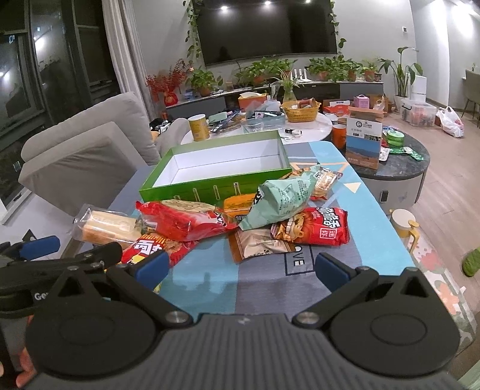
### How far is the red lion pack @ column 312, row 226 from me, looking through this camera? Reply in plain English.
27.9 centimetres from the camera.

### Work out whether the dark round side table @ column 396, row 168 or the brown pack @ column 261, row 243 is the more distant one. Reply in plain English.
The dark round side table, by depth.

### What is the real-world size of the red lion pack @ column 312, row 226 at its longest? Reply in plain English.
Maybe 10.5 centimetres.

